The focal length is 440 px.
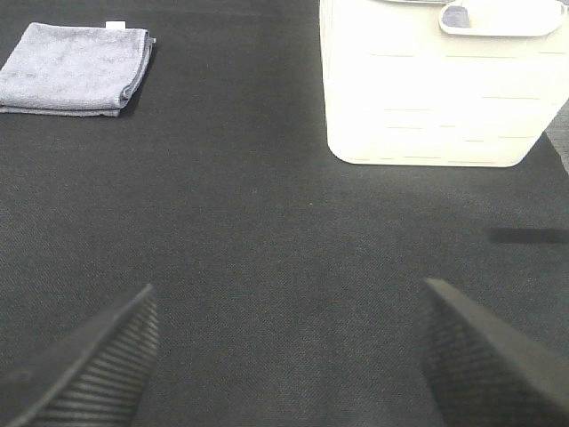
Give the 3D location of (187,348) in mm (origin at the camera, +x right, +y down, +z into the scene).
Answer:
(-77, 119, 354)

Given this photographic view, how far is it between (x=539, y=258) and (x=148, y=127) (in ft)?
1.39

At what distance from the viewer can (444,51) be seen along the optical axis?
1.166 feet

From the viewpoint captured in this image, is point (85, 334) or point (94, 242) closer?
point (85, 334)

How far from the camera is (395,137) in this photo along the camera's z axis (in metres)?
0.44

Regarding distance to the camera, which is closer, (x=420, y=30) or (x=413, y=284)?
(x=420, y=30)

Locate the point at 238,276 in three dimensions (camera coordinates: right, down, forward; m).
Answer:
(-0.041, 0.069, 0.395)

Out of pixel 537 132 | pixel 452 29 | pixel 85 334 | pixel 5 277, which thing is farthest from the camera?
pixel 537 132

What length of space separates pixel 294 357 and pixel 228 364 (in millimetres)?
52

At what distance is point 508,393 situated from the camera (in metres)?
0.08

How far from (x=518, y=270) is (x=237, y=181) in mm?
279

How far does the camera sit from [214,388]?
336 millimetres

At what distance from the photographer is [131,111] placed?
0.53 m

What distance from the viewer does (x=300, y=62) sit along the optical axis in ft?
1.95

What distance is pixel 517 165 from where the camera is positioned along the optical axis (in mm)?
484

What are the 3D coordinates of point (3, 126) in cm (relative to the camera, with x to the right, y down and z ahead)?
(-31.9, -8.1, 50.8)

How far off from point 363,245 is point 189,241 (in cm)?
16.2

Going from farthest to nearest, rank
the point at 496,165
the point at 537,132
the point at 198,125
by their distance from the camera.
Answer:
the point at 198,125 > the point at 496,165 > the point at 537,132

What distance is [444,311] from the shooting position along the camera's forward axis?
10.1cm

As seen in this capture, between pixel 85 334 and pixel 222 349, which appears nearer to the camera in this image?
pixel 85 334

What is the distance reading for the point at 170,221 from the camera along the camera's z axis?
0.43 meters

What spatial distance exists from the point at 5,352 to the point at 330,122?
0.35 metres

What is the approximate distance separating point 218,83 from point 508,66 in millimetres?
335
